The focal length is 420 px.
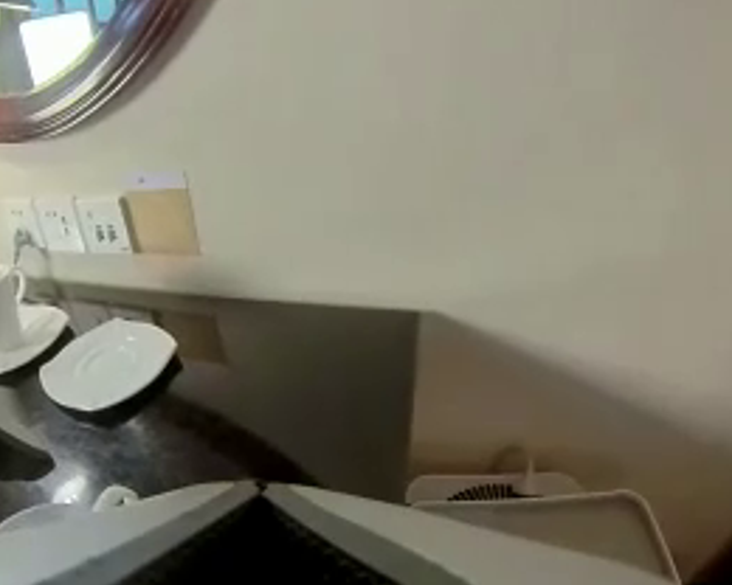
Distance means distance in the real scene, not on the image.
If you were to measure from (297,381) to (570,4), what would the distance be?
1.428 ft

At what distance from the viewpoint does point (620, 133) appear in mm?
387

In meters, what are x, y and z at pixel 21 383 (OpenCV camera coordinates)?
(-0.378, 0.111, 0.370)

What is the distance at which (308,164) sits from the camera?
44.6 centimetres

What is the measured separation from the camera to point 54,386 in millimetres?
359

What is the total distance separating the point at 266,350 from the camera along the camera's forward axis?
44.7 cm

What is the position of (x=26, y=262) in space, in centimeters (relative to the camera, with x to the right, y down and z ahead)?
(-58.7, -4.6, 58.7)

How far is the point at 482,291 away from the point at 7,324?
56.7 cm

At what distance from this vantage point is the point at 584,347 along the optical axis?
509 millimetres

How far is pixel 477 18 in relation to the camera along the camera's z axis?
0.353 m

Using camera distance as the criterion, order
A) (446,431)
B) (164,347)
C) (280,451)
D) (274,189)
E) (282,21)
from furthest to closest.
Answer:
(446,431) → (274,189) → (164,347) → (282,21) → (280,451)

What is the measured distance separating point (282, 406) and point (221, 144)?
0.297 meters

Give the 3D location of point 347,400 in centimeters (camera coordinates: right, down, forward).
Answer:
(-1.5, 9.8, 38.3)

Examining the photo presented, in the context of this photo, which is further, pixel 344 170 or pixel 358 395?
pixel 344 170

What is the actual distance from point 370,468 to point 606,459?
0.458m

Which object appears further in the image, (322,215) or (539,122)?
(322,215)

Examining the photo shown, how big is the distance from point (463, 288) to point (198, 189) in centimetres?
33.6

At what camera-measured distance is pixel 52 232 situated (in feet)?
1.766

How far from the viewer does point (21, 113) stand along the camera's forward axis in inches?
16.75

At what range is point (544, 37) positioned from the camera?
0.354m

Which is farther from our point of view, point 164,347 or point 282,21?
point 164,347

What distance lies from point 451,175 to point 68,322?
0.515 metres

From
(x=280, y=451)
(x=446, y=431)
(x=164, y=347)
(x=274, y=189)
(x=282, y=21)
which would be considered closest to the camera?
(x=280, y=451)
